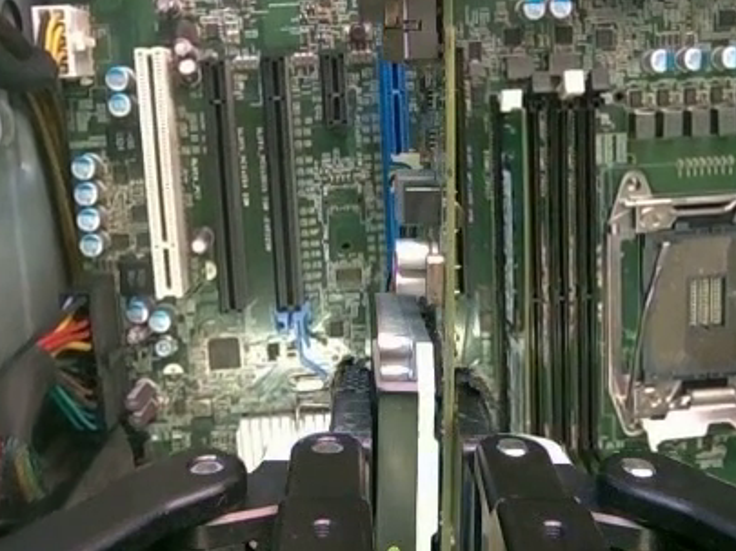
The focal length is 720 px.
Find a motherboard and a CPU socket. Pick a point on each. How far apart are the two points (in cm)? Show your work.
Motherboard: pixel (696, 93), depth: about 26.1 cm
CPU socket: pixel (706, 317), depth: about 27.2 cm
Difference across the image: about 8.5 cm
Depth difference = 27.2 - 26.1 = 1.1 cm
Total distance = sqrt(difference across the image^2 + depth difference^2) = sqrt(8.5^2 + 1.1^2) = 8.6 cm
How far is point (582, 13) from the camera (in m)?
0.26
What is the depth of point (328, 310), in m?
0.26
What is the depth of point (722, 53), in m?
0.25
